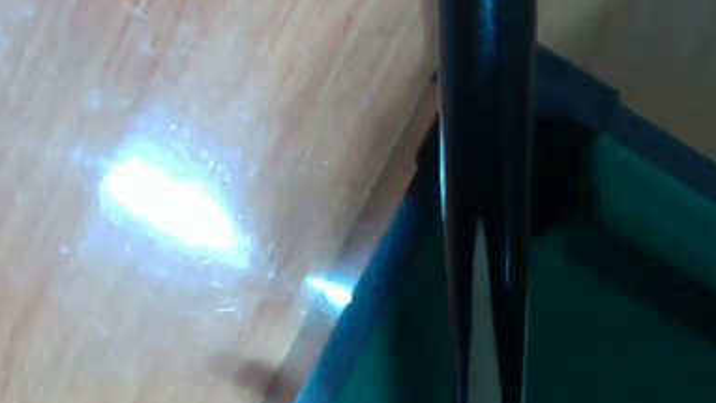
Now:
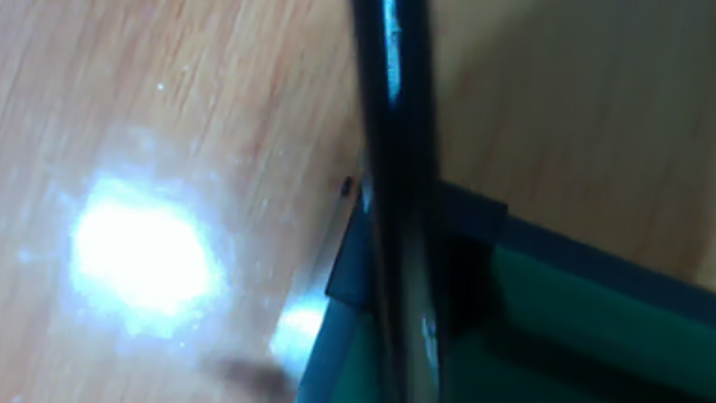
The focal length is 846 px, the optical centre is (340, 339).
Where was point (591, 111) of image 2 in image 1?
[689, 39]
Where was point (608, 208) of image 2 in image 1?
[691, 143]
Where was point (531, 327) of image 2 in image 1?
[619, 226]
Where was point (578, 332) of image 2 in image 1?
[666, 239]
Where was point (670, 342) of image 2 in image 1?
out of view
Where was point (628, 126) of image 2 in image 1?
out of view
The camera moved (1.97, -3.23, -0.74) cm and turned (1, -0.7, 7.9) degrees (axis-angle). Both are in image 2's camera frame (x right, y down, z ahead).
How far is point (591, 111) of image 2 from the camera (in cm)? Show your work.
Match in image 1: (689, 39)
Lens distortion: small
Corrected for the turn = (689, 39) rotated by (-1, 0.7, -7.9) degrees = (655, 8)
Disparity in y = 8 - 111 = -103 px
Pixels from centre = 8 - 339 = -331 px
Depth = (focal length · move down - pixels from centre · move ahead) / disparity = (846 · (-3.23) - (-331) · (-0.74)) / (-103) = (-2732.58 - 244.94) / (-103) = -2977.52 / (-103) = 28.9 cm
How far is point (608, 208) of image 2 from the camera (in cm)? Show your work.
Match in image 1: (691, 143)
Lens distortion: small
Corrected for the turn = (691, 143) rotated by (-1, 0.7, -7.9) degrees = (672, 110)
Disparity in y = 110 - 208 = -98 px
Pixels from centre = 110 - 339 = -229 px
Depth = (focal length · move down - pixels from centre · move ahead) / disparity = (846 · (-3.23) - (-229) · (-0.74)) / (-98) = (-2732.58 - 169.46) / (-98) = -2902.04 / (-98) = 29.6 cm
